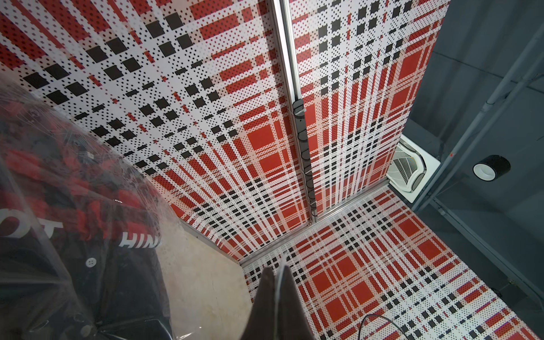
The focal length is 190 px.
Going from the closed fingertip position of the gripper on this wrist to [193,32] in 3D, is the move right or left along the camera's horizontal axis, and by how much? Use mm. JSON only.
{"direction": "left", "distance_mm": 141}

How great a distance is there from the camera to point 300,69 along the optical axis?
454 mm

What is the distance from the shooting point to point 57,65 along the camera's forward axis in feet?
0.98

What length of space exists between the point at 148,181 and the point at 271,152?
35.3 cm

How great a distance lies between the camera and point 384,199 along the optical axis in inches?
41.86

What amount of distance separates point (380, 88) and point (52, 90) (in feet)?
2.52

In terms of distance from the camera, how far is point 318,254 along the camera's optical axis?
99.2cm

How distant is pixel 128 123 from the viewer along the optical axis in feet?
1.30

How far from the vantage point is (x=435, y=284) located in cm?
82.8

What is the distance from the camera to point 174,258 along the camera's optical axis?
482mm

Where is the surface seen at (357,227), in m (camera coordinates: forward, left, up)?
(1.021, -0.443, -0.297)

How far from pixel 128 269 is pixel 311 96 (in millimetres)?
524

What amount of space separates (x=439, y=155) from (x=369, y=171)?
5.478 ft

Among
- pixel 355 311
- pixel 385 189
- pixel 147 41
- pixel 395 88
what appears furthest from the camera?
pixel 385 189

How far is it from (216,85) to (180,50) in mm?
86

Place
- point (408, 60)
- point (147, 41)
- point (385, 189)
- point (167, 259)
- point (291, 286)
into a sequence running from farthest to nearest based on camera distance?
point (385, 189) > point (408, 60) > point (167, 259) > point (147, 41) > point (291, 286)

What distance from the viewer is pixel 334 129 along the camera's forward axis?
64.6cm

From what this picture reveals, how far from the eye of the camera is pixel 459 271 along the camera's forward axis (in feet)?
2.73

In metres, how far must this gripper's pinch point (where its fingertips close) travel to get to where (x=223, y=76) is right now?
0.40

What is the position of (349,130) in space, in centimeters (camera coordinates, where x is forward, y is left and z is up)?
(67.9, -26.5, 12.6)

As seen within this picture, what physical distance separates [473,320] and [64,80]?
139.2 centimetres

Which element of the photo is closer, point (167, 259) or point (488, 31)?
point (167, 259)

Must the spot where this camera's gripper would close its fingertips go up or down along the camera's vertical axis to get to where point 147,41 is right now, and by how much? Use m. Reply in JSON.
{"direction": "up", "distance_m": 0.248}

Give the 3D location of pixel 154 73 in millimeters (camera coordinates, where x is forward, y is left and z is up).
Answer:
(352, 221, 164)

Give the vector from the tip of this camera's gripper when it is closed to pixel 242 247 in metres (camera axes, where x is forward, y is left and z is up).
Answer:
(0.870, 0.163, -0.326)

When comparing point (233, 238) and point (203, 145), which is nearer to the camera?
point (203, 145)
